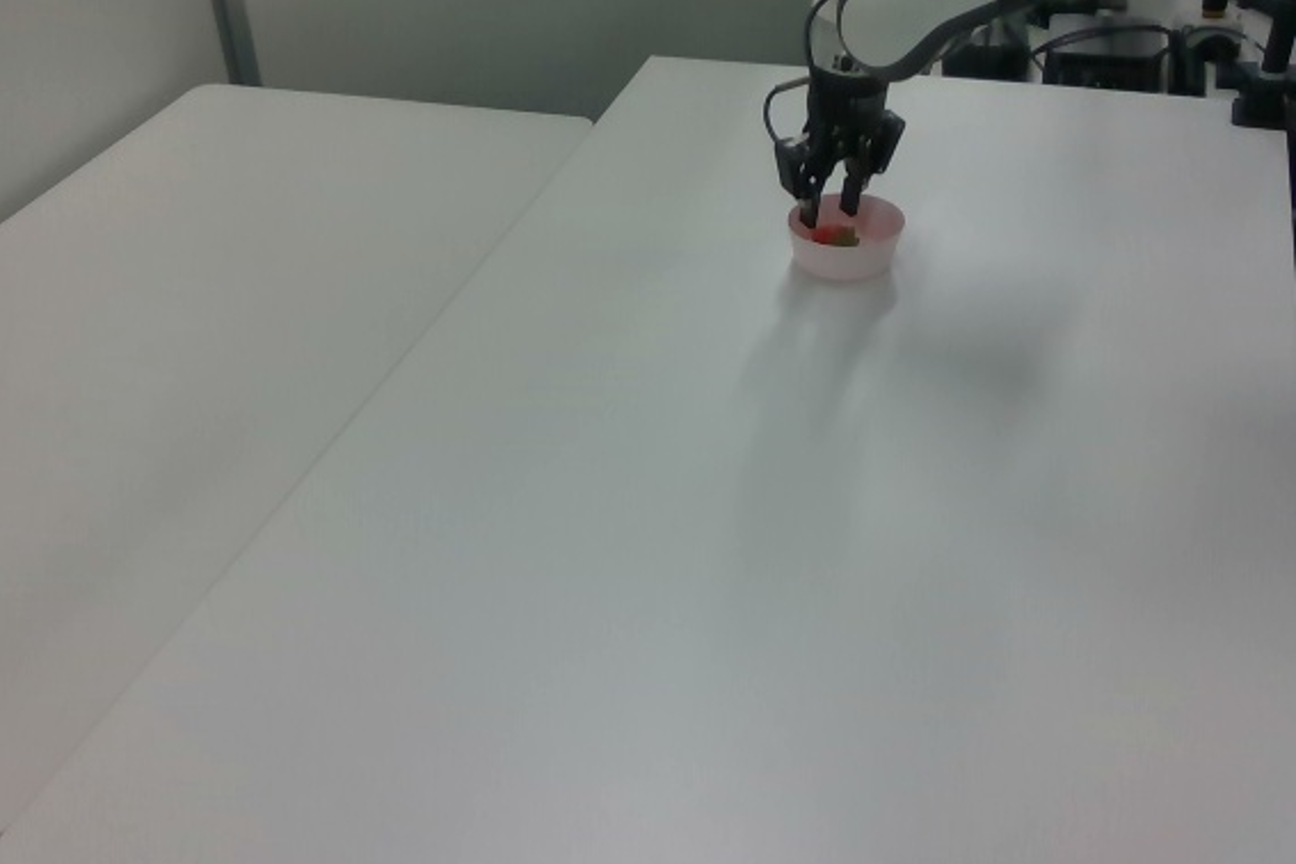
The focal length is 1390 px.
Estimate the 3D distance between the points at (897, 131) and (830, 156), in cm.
8.2
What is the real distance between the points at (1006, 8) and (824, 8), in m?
0.226
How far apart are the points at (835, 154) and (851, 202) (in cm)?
8.7
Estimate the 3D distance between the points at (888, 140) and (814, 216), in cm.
10.1
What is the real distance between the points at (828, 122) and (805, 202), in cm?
9.7
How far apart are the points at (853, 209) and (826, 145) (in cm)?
10.0
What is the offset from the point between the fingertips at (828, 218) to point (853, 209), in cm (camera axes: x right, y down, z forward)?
2.5, -0.8, -0.5
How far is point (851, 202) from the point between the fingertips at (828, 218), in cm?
2.8
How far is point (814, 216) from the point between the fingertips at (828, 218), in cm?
3.3
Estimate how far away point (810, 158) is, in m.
1.378
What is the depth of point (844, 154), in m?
1.364
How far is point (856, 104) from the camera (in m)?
1.298
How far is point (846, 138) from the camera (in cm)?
135.1
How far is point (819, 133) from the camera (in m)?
1.332
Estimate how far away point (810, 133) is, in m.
1.341
